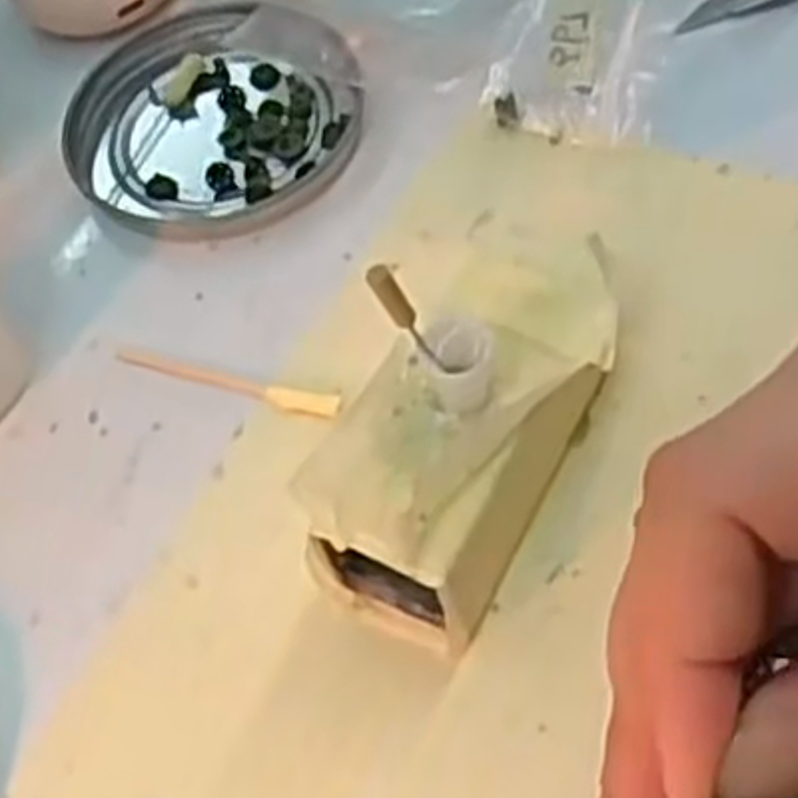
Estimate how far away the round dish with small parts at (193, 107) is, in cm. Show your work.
Opposite edges: (63, 120), (364, 120)
Real size ≈ 8.2 cm
Apparent size = 364 - 63 = 301 px
Focal length ≈ 1390 px
Distance = focal length × real size / apparent size = 1390 × 8.2 / 301 = 37.9 cm
